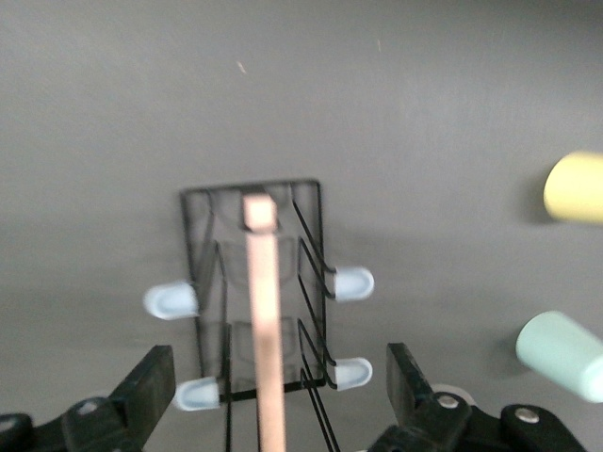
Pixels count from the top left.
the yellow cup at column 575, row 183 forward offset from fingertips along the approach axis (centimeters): 22
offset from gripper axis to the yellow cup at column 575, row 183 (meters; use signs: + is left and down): (-0.29, -0.09)
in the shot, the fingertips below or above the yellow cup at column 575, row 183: below
